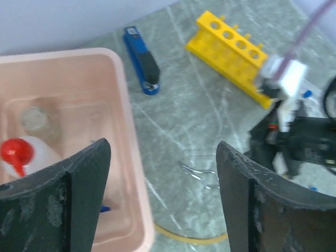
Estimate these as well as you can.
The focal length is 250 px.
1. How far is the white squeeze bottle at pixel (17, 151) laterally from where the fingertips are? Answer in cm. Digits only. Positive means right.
-18.3
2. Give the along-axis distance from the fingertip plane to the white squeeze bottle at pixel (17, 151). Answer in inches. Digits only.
2.8
